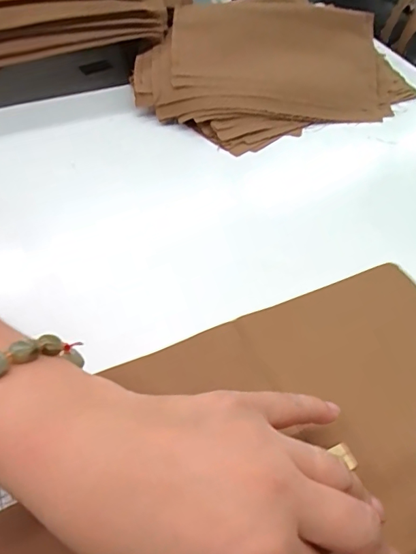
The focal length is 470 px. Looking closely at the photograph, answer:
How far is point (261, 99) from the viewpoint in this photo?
0.45 metres

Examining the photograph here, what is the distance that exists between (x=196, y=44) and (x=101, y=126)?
0.12 meters

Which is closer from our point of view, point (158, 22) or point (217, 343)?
point (217, 343)

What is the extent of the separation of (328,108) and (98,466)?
0.41 metres

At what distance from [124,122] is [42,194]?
0.11 meters

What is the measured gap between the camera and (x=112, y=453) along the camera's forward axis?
17.2cm

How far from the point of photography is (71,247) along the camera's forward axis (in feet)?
1.72

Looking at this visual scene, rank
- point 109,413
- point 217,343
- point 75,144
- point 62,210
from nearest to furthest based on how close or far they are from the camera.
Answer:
point 109,413, point 217,343, point 75,144, point 62,210

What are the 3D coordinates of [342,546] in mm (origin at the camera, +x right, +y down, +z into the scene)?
(53, 107, 180)

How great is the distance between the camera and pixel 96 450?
172mm

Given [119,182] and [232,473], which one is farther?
[119,182]

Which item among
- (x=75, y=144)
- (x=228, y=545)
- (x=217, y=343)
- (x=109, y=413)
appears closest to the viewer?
(x=228, y=545)

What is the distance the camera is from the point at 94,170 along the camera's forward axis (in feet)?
1.53

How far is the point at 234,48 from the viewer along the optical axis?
0.45m

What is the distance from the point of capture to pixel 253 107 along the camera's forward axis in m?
0.44

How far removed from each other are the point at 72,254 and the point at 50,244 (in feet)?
0.09

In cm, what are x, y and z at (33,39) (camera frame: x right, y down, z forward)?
(-15.8, -21.6, 44.3)

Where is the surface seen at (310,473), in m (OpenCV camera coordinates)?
(0.043, 0.081, 0.190)

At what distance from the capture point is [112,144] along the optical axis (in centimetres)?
45.1

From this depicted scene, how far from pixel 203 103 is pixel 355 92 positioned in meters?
0.15

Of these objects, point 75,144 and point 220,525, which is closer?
point 220,525

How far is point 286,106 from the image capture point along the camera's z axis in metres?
0.45
